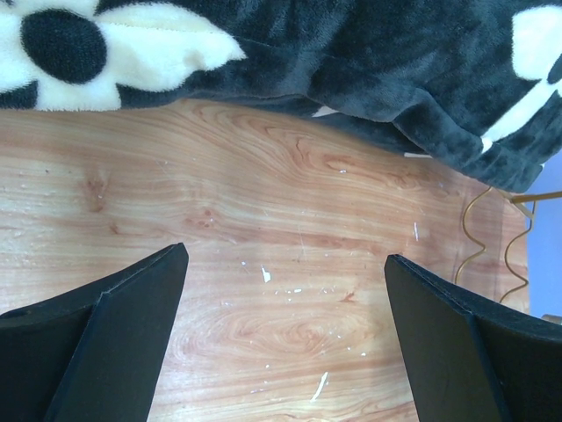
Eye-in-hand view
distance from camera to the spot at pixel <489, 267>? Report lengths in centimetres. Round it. 60
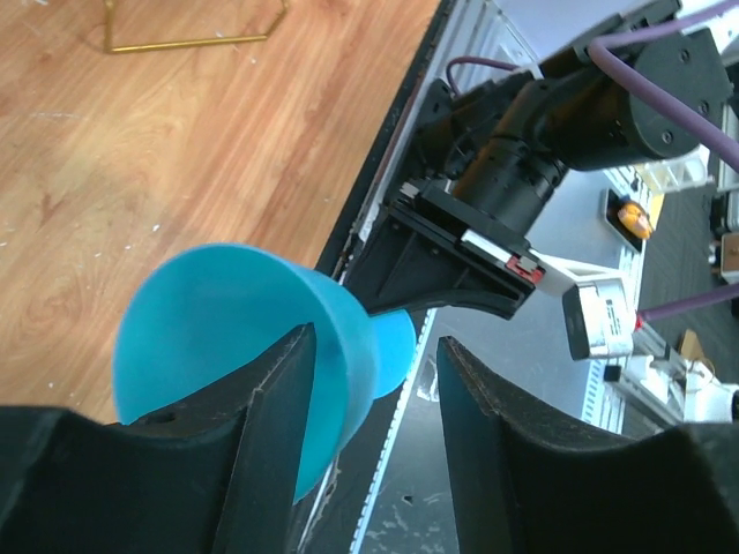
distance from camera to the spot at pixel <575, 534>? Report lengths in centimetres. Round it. 5
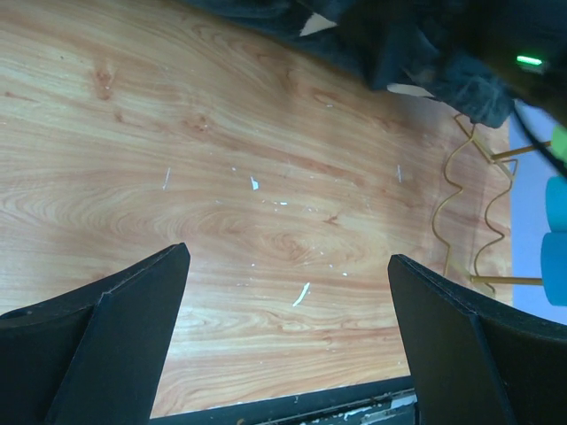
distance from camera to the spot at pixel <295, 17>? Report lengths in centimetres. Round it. 32
